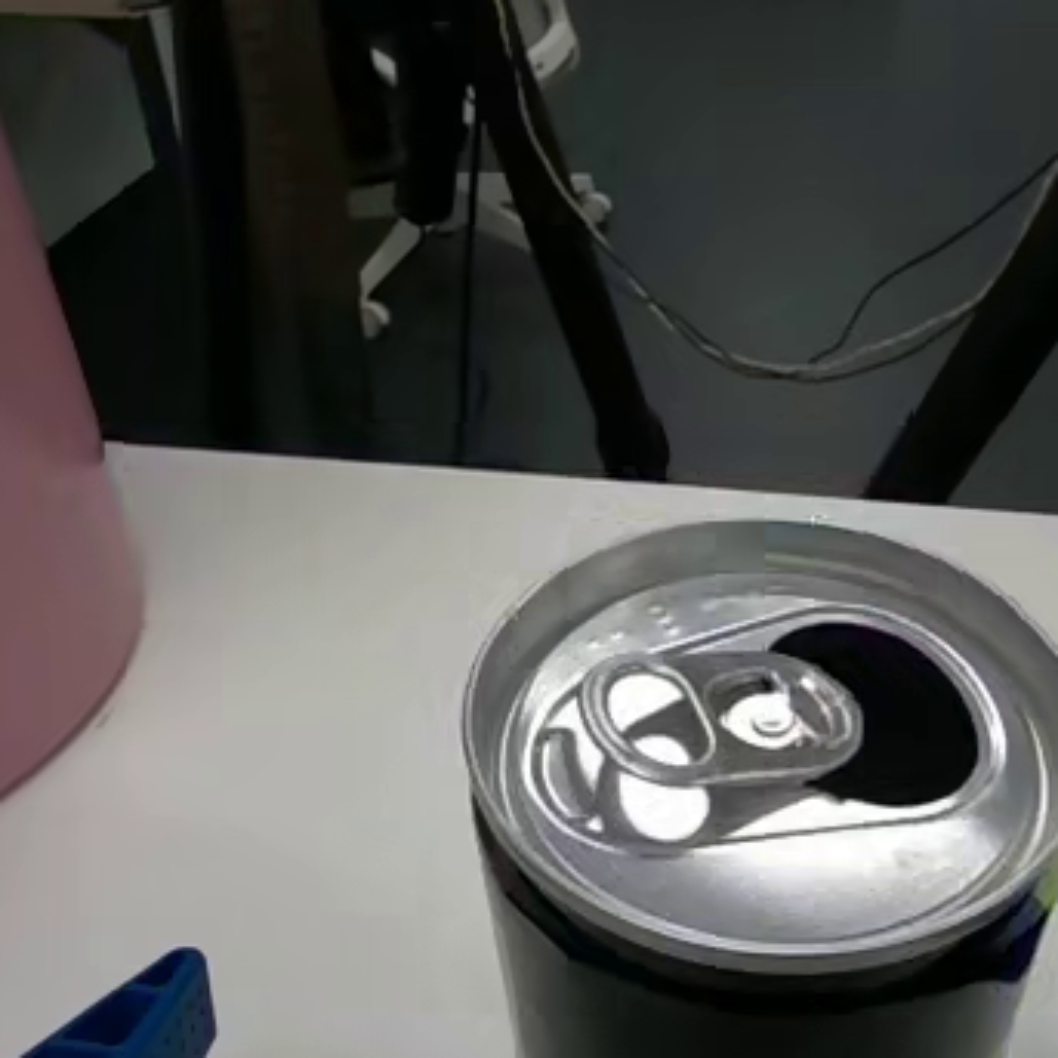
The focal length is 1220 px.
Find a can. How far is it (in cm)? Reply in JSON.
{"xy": [772, 991], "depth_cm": 8.6}
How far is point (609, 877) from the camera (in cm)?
9.0
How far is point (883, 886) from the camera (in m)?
0.089
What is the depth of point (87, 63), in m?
2.462
